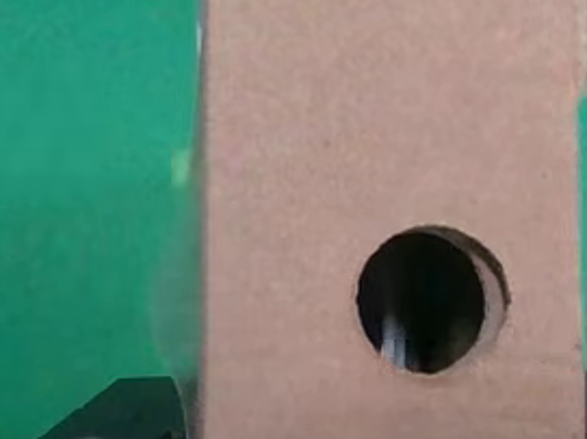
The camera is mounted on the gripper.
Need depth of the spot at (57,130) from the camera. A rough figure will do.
Roughly 18 inches from the viewpoint.
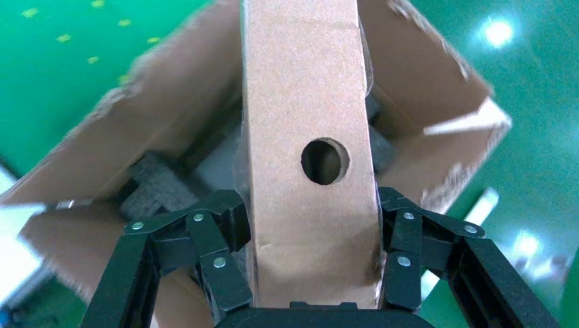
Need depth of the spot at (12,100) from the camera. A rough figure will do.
Roughly 19 inches from the viewpoint.
